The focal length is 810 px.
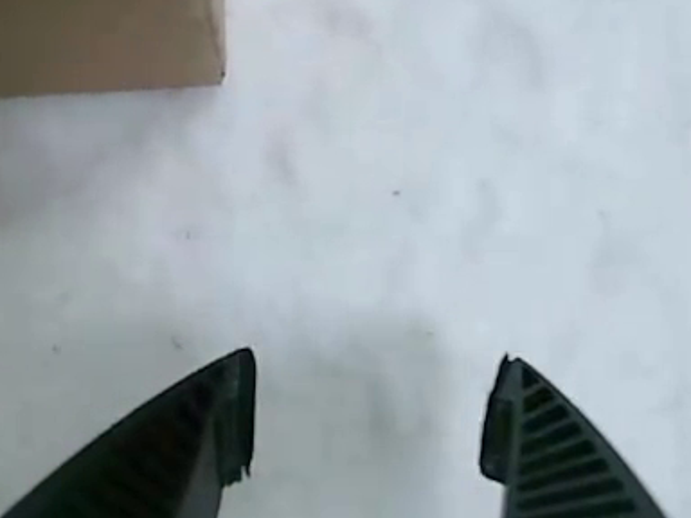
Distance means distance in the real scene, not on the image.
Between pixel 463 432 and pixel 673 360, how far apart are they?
0.047 m

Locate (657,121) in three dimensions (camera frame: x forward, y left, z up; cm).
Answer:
(18.2, -6.8, 3.0)

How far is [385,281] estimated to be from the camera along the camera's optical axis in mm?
174

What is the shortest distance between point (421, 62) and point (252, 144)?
42 millimetres

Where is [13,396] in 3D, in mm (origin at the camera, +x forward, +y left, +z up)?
(164, 69, -28)

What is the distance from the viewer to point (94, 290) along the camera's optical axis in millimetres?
169

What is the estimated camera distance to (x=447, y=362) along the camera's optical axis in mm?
172

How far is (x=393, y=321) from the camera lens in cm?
17.3

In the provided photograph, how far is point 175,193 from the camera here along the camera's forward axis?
0.174 meters

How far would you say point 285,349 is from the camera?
170mm

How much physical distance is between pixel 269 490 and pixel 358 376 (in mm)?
30

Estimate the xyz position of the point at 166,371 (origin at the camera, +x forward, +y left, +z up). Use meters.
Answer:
(0.168, 0.038, -0.024)

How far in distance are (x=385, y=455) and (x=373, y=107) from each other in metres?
0.075

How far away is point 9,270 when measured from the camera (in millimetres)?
168

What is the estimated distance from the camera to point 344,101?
18.0cm

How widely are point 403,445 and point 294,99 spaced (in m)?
0.078

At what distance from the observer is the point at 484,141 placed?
0.181 m

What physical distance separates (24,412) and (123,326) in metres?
0.027
